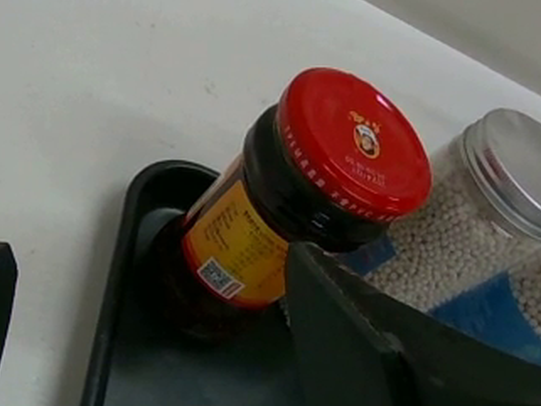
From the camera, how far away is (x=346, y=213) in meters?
0.236

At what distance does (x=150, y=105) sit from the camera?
0.393m

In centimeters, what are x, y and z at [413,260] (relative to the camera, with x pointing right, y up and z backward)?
(6.1, -2.5, -30.0)

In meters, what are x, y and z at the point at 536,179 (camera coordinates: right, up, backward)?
(0.102, 0.009, -0.274)

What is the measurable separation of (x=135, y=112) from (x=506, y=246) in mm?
213

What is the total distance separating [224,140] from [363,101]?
0.535ft

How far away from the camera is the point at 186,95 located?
0.416m

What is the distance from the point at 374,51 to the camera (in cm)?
58.5

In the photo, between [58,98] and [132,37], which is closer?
[58,98]

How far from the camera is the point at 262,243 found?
0.260 m

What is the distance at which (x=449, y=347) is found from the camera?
0.293 feet

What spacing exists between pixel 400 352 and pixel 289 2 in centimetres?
49.9

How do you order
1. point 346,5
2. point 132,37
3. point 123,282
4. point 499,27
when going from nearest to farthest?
1. point 123,282
2. point 132,37
3. point 346,5
4. point 499,27

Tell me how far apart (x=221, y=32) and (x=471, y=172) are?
10.13 inches

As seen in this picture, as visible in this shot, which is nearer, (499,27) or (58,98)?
(58,98)

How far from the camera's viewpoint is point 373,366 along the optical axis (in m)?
0.088

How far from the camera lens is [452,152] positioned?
286 millimetres

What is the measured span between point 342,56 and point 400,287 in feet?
0.943

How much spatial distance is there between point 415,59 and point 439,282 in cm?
35.8

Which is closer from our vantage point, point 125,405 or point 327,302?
point 327,302

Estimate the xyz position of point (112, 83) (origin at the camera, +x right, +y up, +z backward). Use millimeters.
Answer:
(-95, 72, -384)

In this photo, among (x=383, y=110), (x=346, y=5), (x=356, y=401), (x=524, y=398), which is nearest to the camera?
(x=524, y=398)

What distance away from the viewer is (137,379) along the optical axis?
0.293 m
